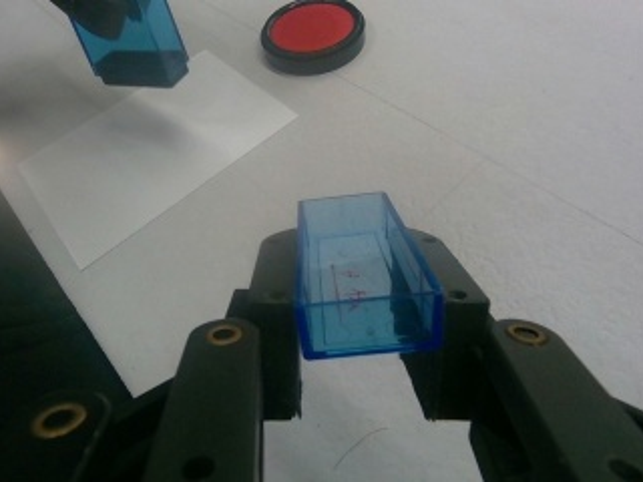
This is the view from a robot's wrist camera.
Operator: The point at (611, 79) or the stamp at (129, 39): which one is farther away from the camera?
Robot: point at (611, 79)
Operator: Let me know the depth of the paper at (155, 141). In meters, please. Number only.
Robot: 0.264
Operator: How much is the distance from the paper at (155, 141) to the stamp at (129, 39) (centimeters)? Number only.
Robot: 6.6
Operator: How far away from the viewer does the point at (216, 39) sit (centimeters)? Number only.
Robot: 31.3
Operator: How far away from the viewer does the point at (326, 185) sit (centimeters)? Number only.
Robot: 22.9
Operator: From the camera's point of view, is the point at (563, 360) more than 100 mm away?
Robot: No
